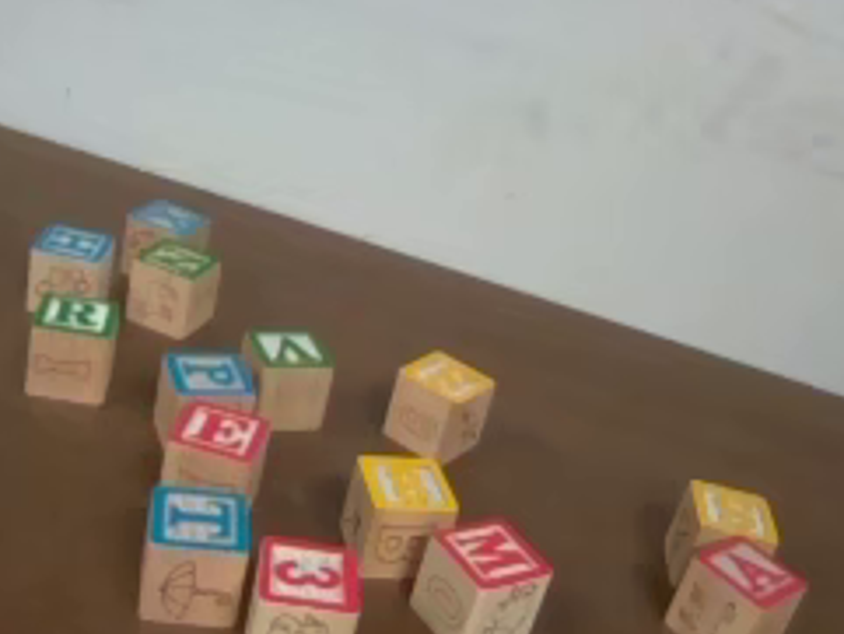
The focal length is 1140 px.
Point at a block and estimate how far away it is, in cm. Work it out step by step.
Position in the image: (306, 604)
Edge pixels: (249, 606), (357, 619)
Size in pixels = √((357 − 249)² + (619 − 606)²) = 109 px
True size ≈ 3.1 cm
Depth = focal length × true size / size in pixels = 1140 × 3.1 / 109 = 32.4 cm
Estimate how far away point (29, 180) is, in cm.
62.3
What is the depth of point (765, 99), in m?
0.558
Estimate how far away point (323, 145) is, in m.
0.633
